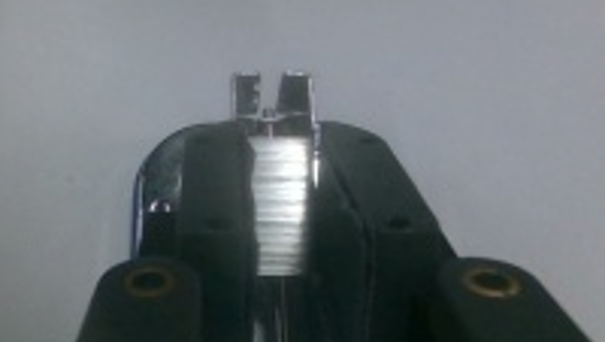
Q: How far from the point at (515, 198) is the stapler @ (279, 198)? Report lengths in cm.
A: 8.4 centimetres
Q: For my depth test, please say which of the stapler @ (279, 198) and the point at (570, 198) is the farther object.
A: The point at (570, 198)
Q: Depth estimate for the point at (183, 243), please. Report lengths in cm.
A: 7.4 centimetres
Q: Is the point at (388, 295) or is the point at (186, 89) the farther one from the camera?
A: The point at (186, 89)
